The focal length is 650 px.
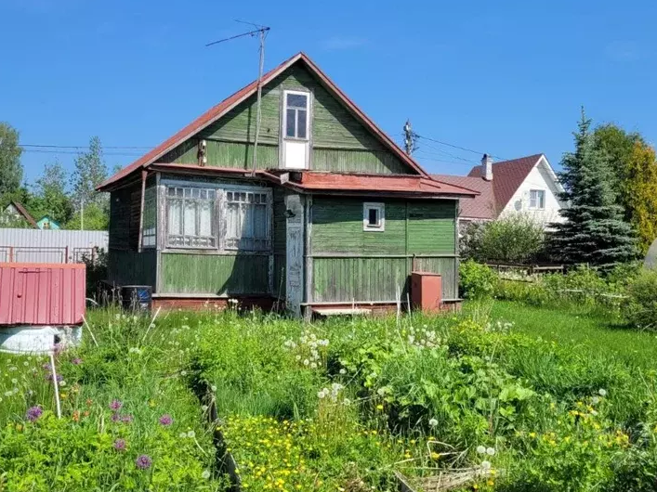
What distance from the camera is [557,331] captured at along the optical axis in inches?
508

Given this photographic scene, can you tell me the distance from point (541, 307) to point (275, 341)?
37.1 ft

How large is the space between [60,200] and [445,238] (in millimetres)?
55685

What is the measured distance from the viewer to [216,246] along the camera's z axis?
53.7 ft

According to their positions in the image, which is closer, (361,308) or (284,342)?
(284,342)

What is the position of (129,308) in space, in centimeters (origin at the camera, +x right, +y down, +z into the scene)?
(-476, 150, 1552)

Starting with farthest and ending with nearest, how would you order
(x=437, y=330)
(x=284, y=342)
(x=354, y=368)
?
(x=437, y=330), (x=284, y=342), (x=354, y=368)

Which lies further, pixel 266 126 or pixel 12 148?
pixel 12 148

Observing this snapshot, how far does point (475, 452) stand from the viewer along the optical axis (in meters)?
5.16

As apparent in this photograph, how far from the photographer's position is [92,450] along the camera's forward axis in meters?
4.06

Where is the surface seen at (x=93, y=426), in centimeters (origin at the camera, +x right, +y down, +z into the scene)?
(-156, 120, 429)

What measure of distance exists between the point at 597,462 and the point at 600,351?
243 inches

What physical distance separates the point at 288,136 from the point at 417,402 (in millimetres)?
12593

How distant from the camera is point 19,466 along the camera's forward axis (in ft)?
12.2

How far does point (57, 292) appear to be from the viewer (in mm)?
10100

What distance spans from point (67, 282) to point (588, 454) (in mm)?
8488

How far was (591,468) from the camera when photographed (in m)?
3.93

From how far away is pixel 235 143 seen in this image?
54.8 ft

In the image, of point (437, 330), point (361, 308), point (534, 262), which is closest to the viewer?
point (437, 330)

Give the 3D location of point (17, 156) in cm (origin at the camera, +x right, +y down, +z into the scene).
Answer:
(-2971, -856, 6160)

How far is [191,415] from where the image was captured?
20.6 ft

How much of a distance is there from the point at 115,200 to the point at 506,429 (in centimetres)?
1747

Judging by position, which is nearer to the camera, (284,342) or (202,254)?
(284,342)
